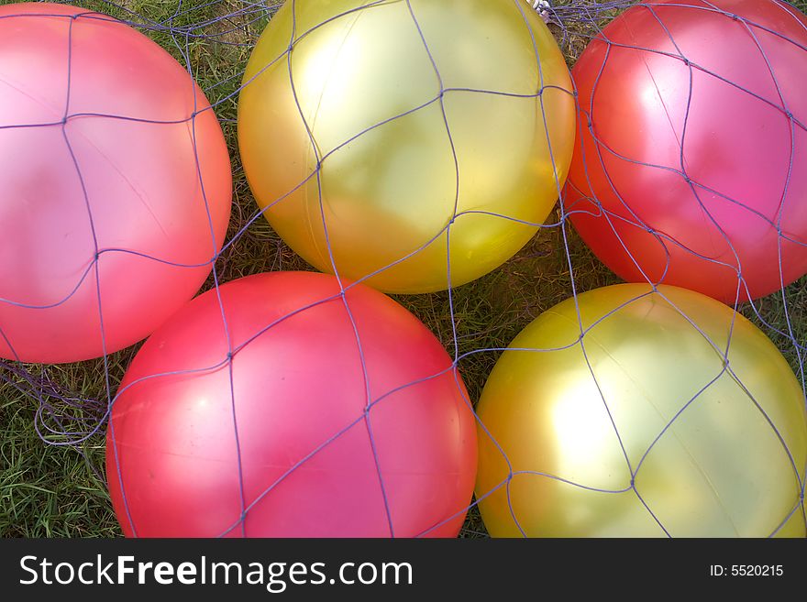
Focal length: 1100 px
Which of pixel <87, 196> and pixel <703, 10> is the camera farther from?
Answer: pixel <703, 10>
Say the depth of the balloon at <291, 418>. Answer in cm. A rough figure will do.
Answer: 65
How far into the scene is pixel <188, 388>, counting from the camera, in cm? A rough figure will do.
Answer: 67
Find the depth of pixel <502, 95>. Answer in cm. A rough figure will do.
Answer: 71
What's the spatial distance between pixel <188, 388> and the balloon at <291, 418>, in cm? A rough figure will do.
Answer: 7
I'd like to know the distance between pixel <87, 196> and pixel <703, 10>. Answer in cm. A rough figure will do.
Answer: 45
